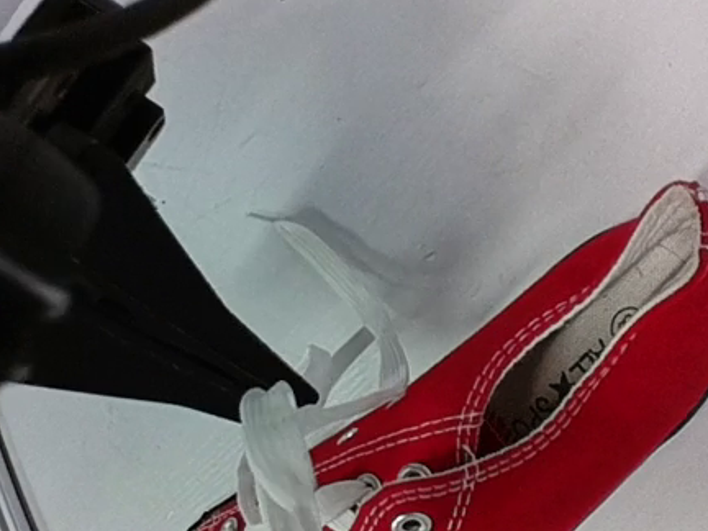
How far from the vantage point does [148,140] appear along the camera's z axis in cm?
14.8

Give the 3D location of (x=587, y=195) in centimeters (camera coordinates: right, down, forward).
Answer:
(8.6, -2.6, 19.6)

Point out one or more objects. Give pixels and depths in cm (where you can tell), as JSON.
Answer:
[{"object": "bunched white lace", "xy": [279, 458]}, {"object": "shoe", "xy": [553, 433], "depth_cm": 13.4}]

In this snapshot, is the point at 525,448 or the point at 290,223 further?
the point at 290,223

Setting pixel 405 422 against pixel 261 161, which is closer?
pixel 405 422

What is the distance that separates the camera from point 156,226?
0.107 m

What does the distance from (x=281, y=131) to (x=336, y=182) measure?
0.044 m

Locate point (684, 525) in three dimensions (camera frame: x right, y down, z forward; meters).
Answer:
(0.113, 0.083, 0.154)

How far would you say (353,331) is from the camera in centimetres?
22.4

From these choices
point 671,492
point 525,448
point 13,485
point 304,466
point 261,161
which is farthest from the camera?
point 13,485

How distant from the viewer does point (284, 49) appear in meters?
0.278

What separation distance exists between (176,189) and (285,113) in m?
0.073

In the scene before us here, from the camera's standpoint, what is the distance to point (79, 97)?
0.108 m

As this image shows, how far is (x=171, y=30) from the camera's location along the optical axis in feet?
1.074

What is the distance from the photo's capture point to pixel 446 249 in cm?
21.6

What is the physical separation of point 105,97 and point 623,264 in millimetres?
126

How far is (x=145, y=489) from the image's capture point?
0.254 m

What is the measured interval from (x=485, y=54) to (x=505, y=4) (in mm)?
28
